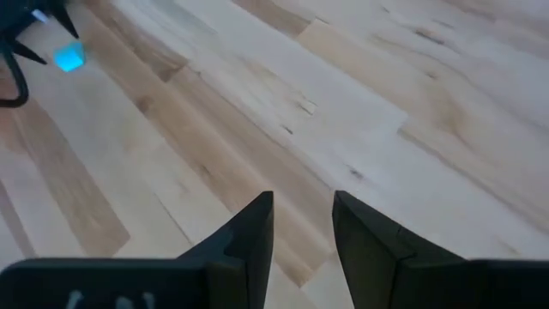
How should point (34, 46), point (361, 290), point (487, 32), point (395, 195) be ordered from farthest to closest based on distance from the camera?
point (34, 46)
point (487, 32)
point (395, 195)
point (361, 290)

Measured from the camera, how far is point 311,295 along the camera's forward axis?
0.219 metres

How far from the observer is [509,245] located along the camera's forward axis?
0.659 ft

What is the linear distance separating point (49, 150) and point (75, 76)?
10.7cm

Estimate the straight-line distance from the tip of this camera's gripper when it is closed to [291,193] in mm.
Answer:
143

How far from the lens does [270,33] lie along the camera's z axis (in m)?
0.320

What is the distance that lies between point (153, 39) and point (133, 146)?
0.498 ft

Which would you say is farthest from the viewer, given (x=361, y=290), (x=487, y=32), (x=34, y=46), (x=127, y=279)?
(x=34, y=46)

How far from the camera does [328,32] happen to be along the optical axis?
0.993 feet

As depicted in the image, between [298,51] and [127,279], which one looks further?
[298,51]

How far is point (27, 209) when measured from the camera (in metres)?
0.311

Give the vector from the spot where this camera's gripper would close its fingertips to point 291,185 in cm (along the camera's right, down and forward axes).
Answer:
(0.2, 0.9, 14.4)

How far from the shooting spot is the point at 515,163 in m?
0.218

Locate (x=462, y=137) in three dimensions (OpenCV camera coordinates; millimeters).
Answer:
(158, -16, 234)

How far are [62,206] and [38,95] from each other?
0.591 ft

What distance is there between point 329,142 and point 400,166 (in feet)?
0.212

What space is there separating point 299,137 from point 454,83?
0.150 m

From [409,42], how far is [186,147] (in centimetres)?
25.3

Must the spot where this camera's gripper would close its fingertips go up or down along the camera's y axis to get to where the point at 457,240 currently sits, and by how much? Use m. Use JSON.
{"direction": "down", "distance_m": 0.046}

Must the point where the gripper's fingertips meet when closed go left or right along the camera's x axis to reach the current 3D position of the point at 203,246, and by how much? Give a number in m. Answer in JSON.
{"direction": "left", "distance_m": 0.027}

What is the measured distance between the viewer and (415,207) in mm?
224

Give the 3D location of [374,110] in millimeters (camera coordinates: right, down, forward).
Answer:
(91, -43, 260)

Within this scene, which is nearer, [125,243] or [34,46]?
[125,243]

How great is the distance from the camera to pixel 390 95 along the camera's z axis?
0.261 metres

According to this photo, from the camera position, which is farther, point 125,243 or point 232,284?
point 125,243

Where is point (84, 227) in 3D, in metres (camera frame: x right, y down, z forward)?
(-0.202, 0.075, 0.286)

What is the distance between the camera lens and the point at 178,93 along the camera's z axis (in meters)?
0.320
